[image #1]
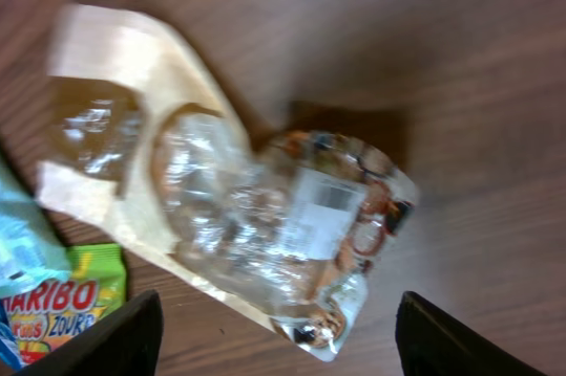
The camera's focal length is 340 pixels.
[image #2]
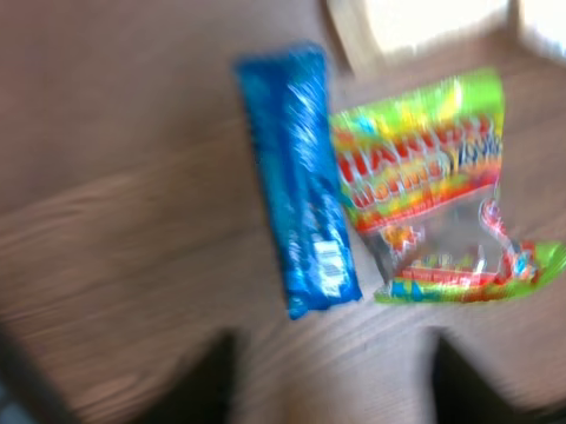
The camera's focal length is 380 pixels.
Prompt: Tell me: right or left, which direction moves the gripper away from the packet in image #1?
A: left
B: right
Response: B: right

